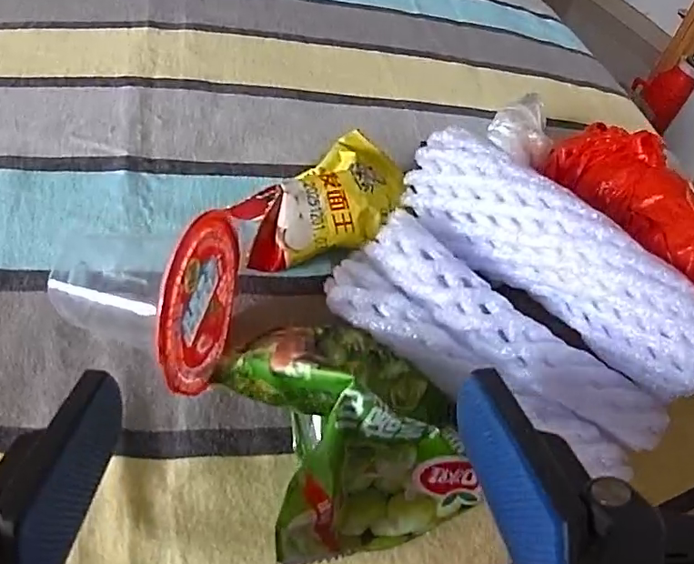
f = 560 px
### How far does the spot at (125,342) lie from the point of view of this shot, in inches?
5.9

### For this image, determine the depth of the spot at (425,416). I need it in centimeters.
13.5

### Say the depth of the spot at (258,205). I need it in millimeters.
175

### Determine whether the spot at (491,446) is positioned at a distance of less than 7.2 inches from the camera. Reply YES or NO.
YES

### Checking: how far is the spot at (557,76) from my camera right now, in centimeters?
33.5

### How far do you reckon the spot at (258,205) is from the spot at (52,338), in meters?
0.076

